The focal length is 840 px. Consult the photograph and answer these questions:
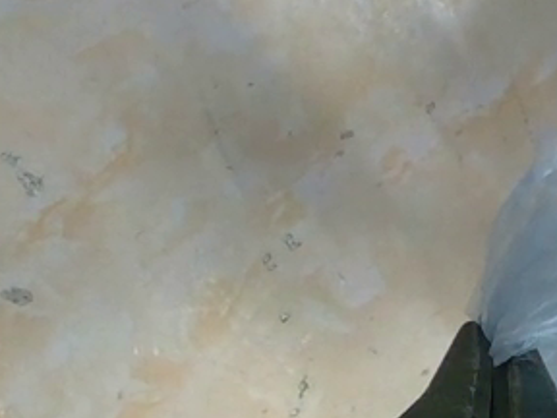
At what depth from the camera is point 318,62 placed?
193mm

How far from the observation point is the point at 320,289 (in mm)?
208

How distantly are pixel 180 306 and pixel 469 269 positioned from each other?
0.073 m

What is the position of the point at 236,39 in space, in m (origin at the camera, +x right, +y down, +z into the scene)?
(-0.008, -0.036, 0.187)

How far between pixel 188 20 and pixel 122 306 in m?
0.064

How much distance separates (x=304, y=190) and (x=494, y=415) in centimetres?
10.6

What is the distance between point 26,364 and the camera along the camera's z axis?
0.640ft

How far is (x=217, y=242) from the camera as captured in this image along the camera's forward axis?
7.81 inches

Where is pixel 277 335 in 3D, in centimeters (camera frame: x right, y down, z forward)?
(0.1, 3.1, 20.8)

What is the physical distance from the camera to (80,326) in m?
0.196

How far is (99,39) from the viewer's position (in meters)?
0.181

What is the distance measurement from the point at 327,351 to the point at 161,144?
6.6cm

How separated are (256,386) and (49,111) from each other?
0.259 feet

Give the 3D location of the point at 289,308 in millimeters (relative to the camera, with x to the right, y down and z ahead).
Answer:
(3, 24, 207)

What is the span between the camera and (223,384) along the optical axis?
0.208 m

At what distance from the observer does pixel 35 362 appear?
0.642 ft

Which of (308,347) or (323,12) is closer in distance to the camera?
(323,12)

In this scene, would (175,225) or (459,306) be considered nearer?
(175,225)

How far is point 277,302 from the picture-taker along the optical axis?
206 millimetres

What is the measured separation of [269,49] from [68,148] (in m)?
0.046
